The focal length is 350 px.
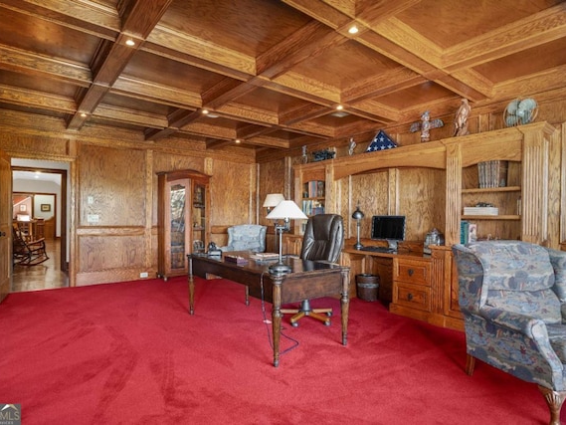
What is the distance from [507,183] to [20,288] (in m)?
6.81

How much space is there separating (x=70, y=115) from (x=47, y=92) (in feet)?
2.25

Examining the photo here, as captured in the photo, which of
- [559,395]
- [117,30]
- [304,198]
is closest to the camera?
[559,395]

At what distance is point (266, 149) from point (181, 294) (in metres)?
3.47

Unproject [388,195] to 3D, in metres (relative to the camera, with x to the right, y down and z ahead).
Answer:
(1.48, -0.24, 4.96)

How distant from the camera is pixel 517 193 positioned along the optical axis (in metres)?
3.75

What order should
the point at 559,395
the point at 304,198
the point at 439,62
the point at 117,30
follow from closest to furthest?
the point at 559,395, the point at 117,30, the point at 439,62, the point at 304,198

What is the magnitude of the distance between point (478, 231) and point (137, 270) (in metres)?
5.27

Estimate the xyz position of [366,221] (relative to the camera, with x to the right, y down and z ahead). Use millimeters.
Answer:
(1245, 133, 5243)

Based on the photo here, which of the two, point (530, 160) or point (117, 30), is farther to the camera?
point (530, 160)

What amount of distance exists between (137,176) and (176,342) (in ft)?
12.7

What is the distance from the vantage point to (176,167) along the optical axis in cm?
657

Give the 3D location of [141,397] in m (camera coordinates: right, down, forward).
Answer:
(-0.89, 1.17, 2.18)

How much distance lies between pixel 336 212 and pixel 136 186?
3515 millimetres

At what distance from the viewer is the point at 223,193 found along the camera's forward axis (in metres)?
7.06

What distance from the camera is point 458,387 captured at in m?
2.39

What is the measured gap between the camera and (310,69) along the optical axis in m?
3.59

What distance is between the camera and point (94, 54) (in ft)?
10.6

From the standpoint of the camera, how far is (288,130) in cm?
553

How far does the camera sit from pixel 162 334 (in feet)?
10.9

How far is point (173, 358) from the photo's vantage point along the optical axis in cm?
278

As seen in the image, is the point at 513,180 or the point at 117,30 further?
the point at 513,180

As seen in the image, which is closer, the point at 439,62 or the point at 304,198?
the point at 439,62
